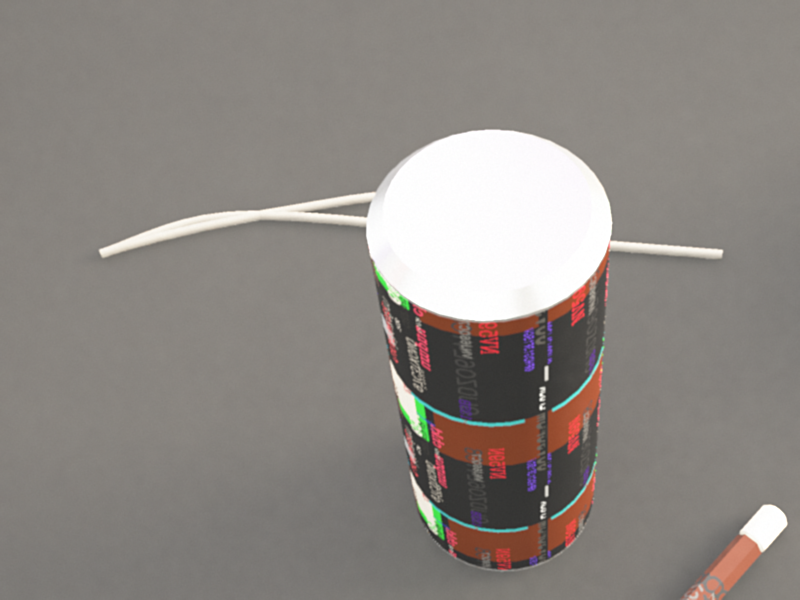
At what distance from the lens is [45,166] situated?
0.478 m

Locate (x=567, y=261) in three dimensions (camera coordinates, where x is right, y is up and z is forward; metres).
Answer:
(0.035, 0.008, 0.262)

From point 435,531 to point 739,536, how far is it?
0.086 meters

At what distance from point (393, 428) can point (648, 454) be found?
0.079 meters

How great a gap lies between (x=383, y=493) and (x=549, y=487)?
0.074 metres

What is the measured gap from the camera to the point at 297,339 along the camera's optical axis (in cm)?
42.1

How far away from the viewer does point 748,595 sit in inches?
13.98

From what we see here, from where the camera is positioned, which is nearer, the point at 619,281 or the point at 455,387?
the point at 455,387

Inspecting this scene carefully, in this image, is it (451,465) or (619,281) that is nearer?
(451,465)

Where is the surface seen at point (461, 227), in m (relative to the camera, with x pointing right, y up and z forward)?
(0.013, 0.015, 0.270)

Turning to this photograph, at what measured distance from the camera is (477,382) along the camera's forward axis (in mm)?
280

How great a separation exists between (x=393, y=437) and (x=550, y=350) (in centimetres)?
13.0

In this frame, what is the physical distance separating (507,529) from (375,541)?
2.04 inches

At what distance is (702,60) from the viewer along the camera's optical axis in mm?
478

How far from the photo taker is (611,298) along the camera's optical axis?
0.419 metres

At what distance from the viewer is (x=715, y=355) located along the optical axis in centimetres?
40.2

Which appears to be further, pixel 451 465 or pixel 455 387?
pixel 451 465

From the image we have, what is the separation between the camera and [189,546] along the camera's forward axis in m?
0.380

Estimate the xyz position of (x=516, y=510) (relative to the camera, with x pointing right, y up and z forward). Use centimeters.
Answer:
(3.0, -5.5, 33.1)

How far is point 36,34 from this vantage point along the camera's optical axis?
52.3cm

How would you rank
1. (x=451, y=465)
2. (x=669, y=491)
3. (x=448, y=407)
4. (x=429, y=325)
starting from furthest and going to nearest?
(x=669, y=491), (x=451, y=465), (x=448, y=407), (x=429, y=325)

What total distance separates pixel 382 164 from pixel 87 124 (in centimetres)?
11.9

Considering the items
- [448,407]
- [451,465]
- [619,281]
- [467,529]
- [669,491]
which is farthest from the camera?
[619,281]
